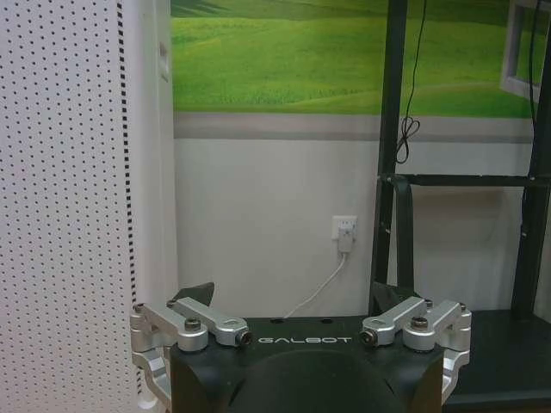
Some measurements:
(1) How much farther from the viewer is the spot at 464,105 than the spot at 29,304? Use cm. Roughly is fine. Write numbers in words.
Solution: fifty-one centimetres
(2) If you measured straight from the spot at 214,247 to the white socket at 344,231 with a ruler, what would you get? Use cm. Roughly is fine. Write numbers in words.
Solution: forty-four centimetres
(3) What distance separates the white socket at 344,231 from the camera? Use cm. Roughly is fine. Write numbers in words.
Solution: one hundred fifteen centimetres
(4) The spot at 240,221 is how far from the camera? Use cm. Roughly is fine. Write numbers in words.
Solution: one hundred fourteen centimetres
